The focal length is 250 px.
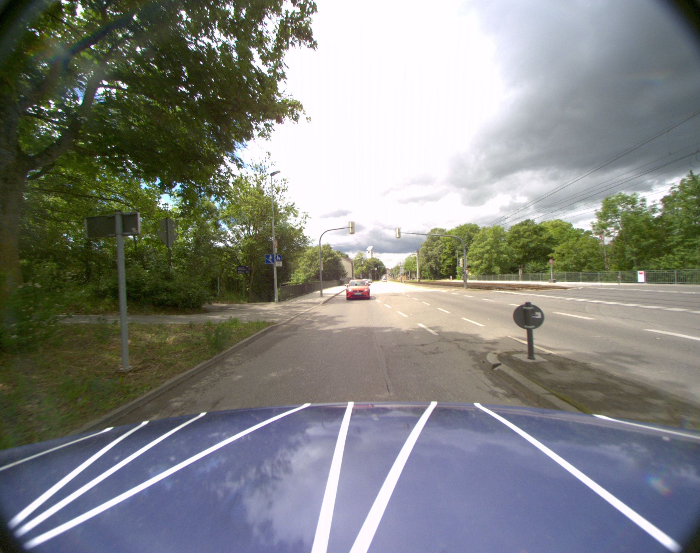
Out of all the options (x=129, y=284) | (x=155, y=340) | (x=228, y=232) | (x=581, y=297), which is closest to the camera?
(x=155, y=340)

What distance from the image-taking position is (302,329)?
8378 millimetres

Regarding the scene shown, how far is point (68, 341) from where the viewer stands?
450 centimetres

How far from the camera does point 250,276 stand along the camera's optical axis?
19562 millimetres

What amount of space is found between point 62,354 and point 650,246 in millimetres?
39564

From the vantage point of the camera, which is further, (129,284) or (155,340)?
(129,284)

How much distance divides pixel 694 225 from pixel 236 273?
3987 centimetres

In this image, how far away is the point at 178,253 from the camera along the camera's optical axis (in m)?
15.0

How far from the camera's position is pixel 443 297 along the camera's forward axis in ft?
70.7

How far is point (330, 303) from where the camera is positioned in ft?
53.2

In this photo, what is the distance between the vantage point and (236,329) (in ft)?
25.2

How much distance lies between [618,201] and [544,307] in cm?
2445

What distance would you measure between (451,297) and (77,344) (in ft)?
70.8

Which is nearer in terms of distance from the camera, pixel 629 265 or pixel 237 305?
pixel 237 305

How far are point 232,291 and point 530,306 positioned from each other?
66.3 feet

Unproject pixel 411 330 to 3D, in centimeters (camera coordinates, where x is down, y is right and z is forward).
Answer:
(177, 206, 845)

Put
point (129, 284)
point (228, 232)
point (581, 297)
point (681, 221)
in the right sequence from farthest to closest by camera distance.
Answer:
point (681, 221)
point (228, 232)
point (581, 297)
point (129, 284)

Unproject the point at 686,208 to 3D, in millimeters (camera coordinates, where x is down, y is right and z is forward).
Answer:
(-6564, 30982, 22746)

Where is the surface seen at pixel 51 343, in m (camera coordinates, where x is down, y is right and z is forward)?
(0.97, -4.51, 3.71)

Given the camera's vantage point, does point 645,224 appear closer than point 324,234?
No

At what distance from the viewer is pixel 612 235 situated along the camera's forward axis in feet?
93.7

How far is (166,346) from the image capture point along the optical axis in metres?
5.07

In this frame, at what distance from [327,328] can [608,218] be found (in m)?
33.8
